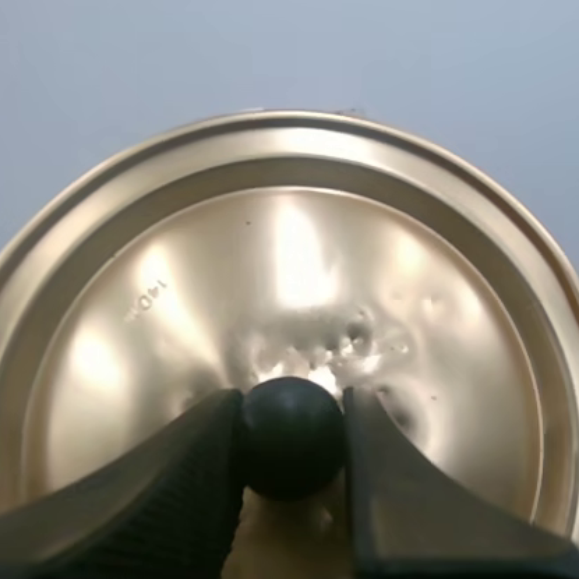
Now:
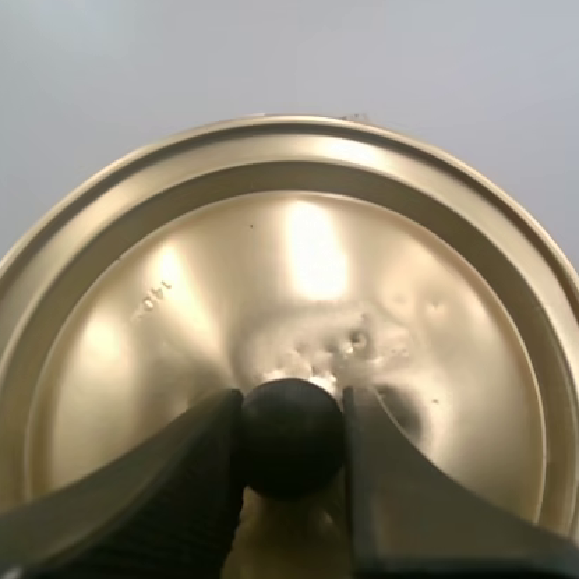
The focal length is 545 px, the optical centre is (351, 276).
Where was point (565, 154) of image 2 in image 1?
out of view
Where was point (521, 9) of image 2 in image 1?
out of view
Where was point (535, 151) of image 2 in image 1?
out of view
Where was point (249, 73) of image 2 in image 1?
out of view
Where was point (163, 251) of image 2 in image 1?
moved
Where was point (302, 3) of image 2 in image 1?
out of view
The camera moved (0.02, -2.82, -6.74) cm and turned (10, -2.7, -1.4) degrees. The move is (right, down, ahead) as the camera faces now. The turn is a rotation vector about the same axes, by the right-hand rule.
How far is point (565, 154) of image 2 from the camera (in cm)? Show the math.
Same point in image 1: out of view, so can't triangulate
Depth ≈ 39.2 cm
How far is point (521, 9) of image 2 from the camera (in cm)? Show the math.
Same point in image 1: out of view, so can't triangulate
Depth ≈ 38.1 cm
